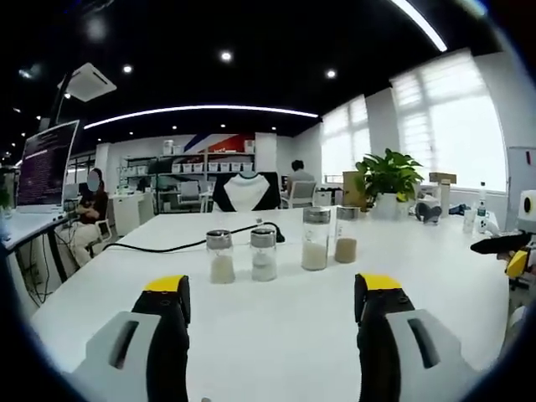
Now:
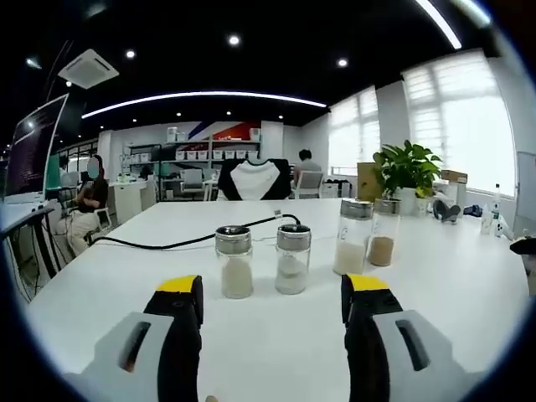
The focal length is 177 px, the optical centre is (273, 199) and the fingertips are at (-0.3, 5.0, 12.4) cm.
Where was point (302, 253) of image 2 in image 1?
[270, 249]
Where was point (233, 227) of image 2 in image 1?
[222, 231]
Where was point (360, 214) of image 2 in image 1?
[318, 220]
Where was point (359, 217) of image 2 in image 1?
[318, 222]
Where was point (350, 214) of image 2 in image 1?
[310, 220]
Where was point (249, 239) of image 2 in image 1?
[229, 238]
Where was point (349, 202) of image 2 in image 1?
[310, 211]
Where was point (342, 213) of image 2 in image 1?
[304, 219]
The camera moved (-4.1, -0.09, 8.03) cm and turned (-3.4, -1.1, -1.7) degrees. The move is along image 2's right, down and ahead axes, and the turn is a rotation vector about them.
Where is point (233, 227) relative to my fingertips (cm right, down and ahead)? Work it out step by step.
Match in image 1: (222, 231)
Lens distortion: too large to triangulate
Estimated depth ≈ 22.0 cm
Right of the camera = (x - centre x) · depth / focal length = (233 - 273) · 22.0 / 177 = -5.0 cm
Down from the camera = (y - centre y) · depth / focal length = (227 - 199) · 22.0 / 177 = 3.5 cm
Offset = (right, down, depth) - fingertips = (-5.0, 3.5, 22.0) - (-0.3, 5.0, 12.4) = (-4.7, -1.5, 9.6) cm
Between the fingers? no
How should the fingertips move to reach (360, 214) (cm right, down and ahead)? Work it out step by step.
Match in image 1: (318, 220)
Lens distortion: too large to triangulate
Estimated depth ≈ 23.7 cm
Right of the camera ≈ 12.8 cm
Down from the camera ≈ 2.2 cm
Offset = (right, down, depth) - fingertips = (12.8, 2.2, 23.7) - (-0.3, 5.0, 12.4) = (13.1, -2.8, 11.3) cm
Between the fingers? no
